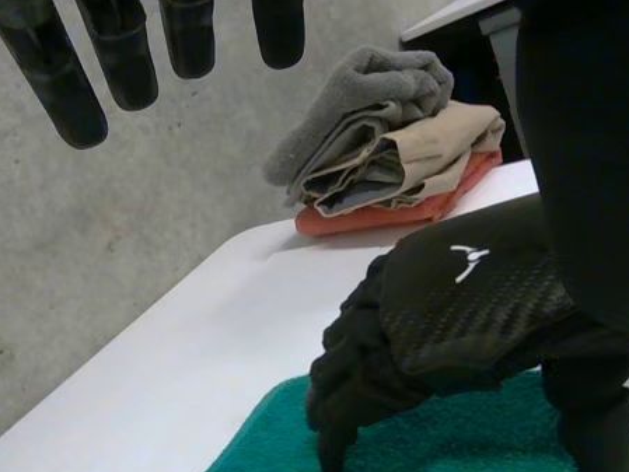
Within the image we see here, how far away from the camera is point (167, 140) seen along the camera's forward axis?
0.878 metres

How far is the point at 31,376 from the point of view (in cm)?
64.3

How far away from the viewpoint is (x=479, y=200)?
0.619 metres

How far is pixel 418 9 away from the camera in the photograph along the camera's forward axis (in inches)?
72.36

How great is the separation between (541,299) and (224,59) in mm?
933

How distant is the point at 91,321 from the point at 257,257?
0.787ft

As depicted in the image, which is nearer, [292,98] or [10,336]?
[10,336]

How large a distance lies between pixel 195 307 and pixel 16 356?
218mm

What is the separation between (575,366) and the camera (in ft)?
0.669

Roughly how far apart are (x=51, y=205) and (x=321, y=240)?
355mm

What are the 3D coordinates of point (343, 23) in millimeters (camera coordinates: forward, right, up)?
(1412, 74, 542)

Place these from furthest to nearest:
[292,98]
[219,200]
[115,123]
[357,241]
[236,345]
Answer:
1. [292,98]
2. [219,200]
3. [115,123]
4. [357,241]
5. [236,345]

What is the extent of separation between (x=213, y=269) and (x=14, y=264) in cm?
27.5

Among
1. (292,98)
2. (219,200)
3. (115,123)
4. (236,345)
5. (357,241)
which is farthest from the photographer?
(292,98)

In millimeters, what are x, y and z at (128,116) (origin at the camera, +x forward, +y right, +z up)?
(820, -281, 179)

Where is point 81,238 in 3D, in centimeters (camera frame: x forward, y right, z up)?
(72.8, -31.4, -0.4)

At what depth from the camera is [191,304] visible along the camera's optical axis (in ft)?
2.369

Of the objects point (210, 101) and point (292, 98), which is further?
point (292, 98)

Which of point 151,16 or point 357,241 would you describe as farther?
point 151,16

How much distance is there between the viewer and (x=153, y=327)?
27.90 inches

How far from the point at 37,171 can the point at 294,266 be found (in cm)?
35.4

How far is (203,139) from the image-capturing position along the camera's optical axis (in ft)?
3.093

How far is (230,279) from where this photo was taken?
2.455ft
